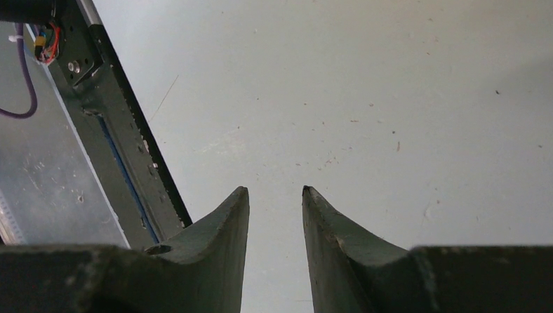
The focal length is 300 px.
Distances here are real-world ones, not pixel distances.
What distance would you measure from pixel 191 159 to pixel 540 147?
0.948ft

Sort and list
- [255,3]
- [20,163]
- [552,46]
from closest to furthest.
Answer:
[552,46], [255,3], [20,163]

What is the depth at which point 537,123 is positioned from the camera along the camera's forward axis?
0.592 ft

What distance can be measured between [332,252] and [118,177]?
385mm

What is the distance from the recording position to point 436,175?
21.5cm

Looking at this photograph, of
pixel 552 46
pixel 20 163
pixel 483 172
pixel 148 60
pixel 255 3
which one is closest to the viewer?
pixel 552 46

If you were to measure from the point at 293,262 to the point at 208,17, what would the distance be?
243 mm

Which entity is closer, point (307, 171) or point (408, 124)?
point (408, 124)

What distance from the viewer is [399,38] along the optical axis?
0.665 feet

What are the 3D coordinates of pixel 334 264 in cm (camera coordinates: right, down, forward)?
(1.3, 2.4, 6.7)

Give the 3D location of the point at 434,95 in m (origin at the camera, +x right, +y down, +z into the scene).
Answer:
(0.106, -0.041, 0.202)

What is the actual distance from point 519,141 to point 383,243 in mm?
166

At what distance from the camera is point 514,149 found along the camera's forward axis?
0.189 meters

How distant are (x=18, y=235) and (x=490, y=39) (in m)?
0.814

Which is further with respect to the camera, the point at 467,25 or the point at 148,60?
the point at 148,60

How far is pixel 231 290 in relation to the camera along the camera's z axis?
0.088 meters

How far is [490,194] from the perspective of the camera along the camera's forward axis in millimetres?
202

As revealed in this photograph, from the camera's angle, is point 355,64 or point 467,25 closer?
point 467,25

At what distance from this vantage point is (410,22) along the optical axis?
19.7 centimetres

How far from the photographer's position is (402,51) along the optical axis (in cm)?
20.4

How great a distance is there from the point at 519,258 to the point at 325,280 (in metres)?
0.052

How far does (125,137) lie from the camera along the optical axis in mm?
364

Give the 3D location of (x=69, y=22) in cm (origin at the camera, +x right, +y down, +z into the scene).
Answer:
(-23.7, -15.4, 34.3)
